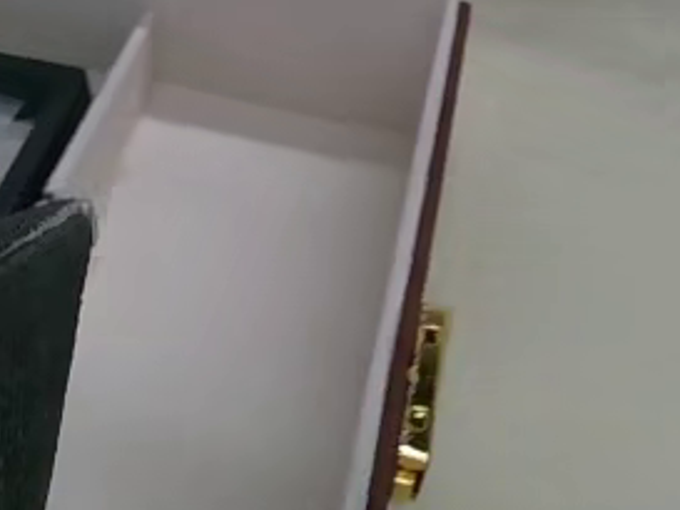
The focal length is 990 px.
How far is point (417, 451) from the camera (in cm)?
16.6
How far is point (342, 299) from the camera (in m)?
0.239
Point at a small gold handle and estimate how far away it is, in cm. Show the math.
Pixel: (432, 337)
Opposite edges: (407, 500), (435, 310)
Size in pixels = sqrt((435 - 407)^2 + (500 - 310)^2) = 192 px
Physical size: about 3.6 cm
Distance = focal length * physical size / size in pixels = 990 * 3.6 / 192 = 18.6 cm
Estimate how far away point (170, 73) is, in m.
0.273
